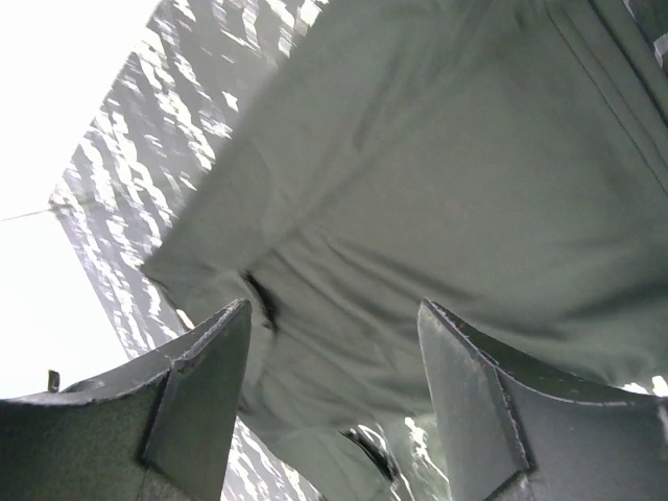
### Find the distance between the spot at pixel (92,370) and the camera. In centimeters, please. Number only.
80.0

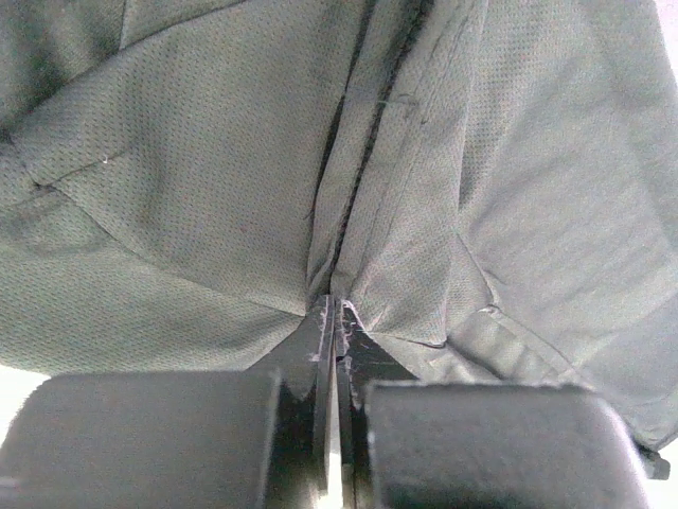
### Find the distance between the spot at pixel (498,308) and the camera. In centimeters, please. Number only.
20.2

